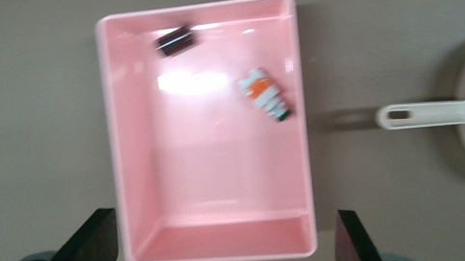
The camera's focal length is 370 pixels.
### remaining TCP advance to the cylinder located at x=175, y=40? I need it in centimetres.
38.5 centimetres.

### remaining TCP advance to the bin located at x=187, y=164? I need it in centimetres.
39.5 centimetres.

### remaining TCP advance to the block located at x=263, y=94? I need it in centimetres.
37.3 centimetres.

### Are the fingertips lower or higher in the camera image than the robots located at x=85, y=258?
Higher.

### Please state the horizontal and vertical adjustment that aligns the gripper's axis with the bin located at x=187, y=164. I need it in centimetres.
Left by 8.5 centimetres, then down by 8.4 centimetres.

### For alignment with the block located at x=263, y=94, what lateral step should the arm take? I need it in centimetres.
Right by 2.9 centimetres.

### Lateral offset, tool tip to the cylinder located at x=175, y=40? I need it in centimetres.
Left by 9.8 centimetres.

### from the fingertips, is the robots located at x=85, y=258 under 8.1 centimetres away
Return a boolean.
True

